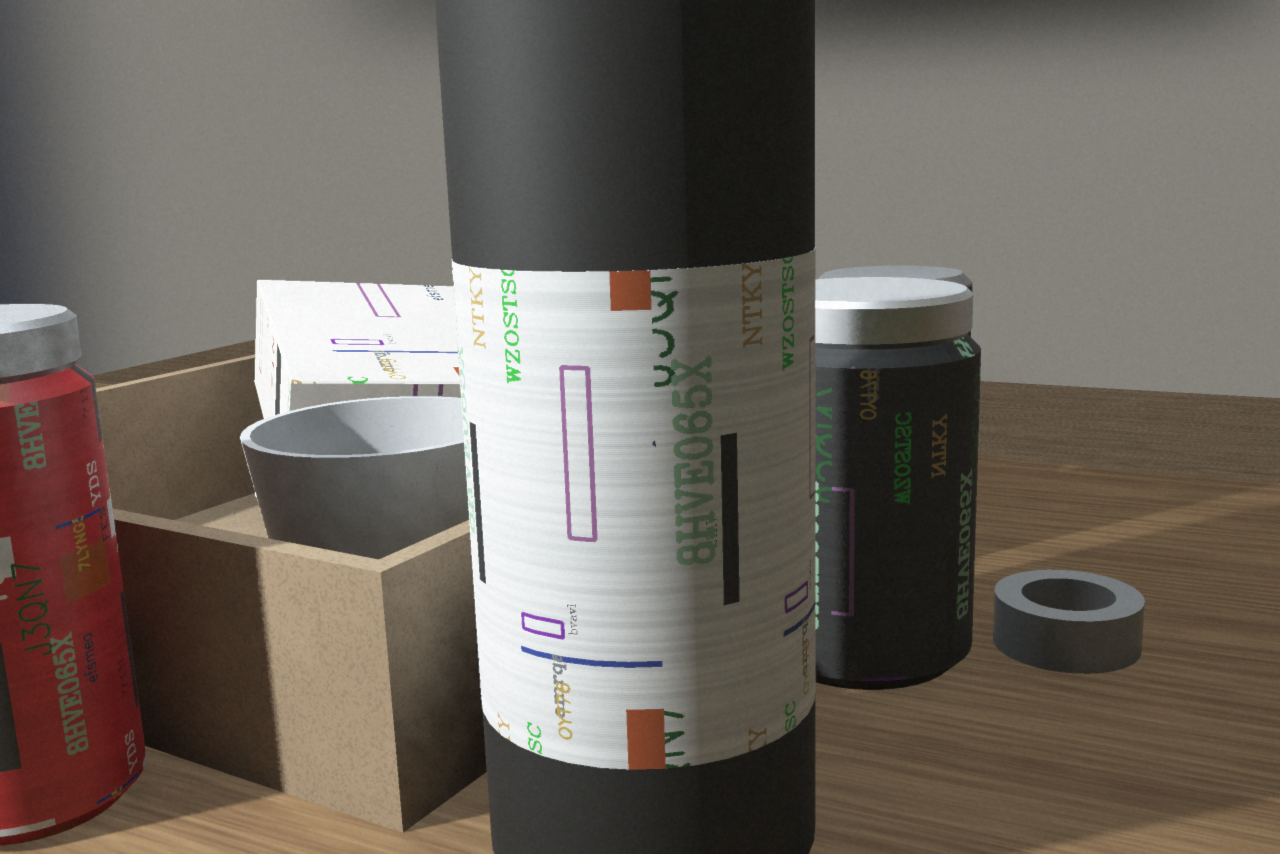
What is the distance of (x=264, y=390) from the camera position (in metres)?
0.577

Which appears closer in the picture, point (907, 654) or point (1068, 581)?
point (907, 654)

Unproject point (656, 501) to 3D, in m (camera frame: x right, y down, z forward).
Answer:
(0.004, 0.016, 0.271)

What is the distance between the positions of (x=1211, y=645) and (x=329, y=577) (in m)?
0.308

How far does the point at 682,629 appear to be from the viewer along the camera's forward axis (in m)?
0.279

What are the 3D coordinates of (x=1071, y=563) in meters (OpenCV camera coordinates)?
(0.183, 0.058, 0.524)

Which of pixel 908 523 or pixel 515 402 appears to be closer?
pixel 515 402

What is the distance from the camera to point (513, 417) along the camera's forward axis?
10.90 inches

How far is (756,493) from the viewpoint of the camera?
280mm

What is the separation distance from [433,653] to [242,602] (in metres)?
0.058

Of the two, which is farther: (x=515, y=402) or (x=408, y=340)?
(x=408, y=340)

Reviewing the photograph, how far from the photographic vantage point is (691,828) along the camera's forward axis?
0.291 meters

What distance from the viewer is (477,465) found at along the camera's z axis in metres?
0.293

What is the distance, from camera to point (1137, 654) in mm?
427

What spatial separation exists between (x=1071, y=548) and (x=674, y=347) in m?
0.340

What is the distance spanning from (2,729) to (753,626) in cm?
20.0

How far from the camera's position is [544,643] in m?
0.286
